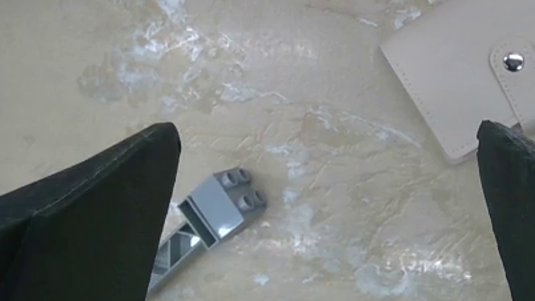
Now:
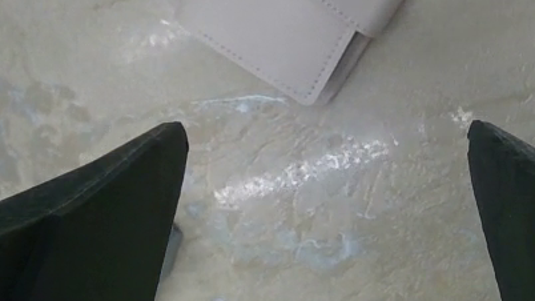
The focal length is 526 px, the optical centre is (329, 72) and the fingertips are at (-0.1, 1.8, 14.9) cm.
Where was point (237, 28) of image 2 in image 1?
[429, 77]
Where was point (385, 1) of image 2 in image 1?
out of view
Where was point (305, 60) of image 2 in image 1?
[469, 125]
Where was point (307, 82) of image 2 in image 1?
[460, 141]
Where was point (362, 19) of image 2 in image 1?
[528, 117]
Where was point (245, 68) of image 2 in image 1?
[418, 108]
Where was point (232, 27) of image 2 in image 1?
[426, 74]
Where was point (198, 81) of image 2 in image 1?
[358, 99]
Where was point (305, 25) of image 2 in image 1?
[483, 101]
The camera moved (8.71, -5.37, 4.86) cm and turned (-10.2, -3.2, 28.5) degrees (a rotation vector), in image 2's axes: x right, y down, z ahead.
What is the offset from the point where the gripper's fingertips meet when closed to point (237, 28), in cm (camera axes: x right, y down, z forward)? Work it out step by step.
In image 1: (429, 77)
Lens distortion: small
With the camera's turn undone = (429, 77) rotated by (10.2, 3.2, -28.5) degrees = (428, -72)
Shift in x = 428 - 237 = 191 px
Pixels from centre = 428 - 329 = 99 px
Depth = (focal length * move right - pixels from centre * move ahead) / shift = (526 * 8.71 - 99 * 4.86) / 191 = (4581.46 - 481.14) / 191 = 4100.32 / 191 = 21.5 cm
Right of the camera = (x - centre x) * depth / focal length = (237 - 329) * 21.5 / 526 = -3.8 cm
Down from the camera = (y - centre y) * depth / focal length = (28 - 72) * 21.5 / 526 = -1.8 cm
Offset = (right, down, depth) - fingertips = (-3.8, -1.8, 21.5) - (-0.1, 1.8, 14.9) = (-3.7, -3.6, 6.6) cm
Is that point where the fingertips would close? no
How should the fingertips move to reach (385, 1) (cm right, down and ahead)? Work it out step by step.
In image 1: out of view, so can't triangulate
Estimated depth ≈ 19.6 cm
Right of the camera = (x - centre x) * depth / focal length = (385 - 329) * 19.6 / 526 = 2.1 cm
Down from the camera = (y - centre y) * depth / focal length = (1 - 72) * 19.6 / 526 = -2.6 cm
Offset = (right, down, depth) - fingertips = (2.1, -2.6, 19.6) - (-0.1, 1.8, 14.9) = (2.2, -4.4, 4.7) cm
Is that point where the fingertips would close? no
